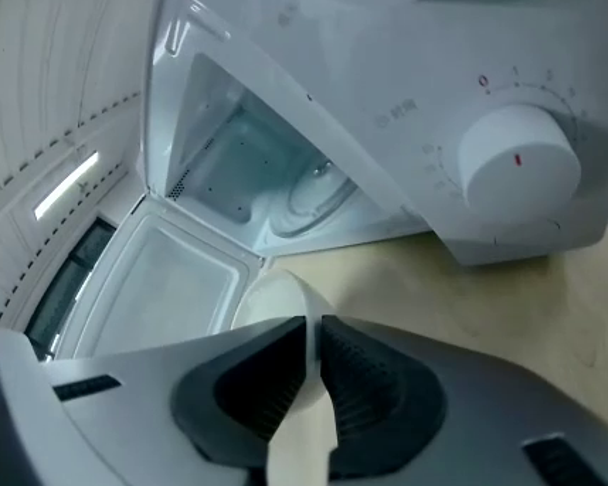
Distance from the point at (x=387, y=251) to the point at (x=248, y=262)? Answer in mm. I get 257 mm.
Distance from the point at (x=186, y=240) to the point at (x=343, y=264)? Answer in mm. I get 248 mm.
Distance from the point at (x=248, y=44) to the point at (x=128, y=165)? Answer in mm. I get 5170 mm.
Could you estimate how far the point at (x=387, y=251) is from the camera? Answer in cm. 21.4 cm, roughly.
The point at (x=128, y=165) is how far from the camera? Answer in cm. The point at (x=128, y=165) sits about 351.7 cm away.
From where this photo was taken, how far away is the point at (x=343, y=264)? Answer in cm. Somewhere near 26.0 cm.
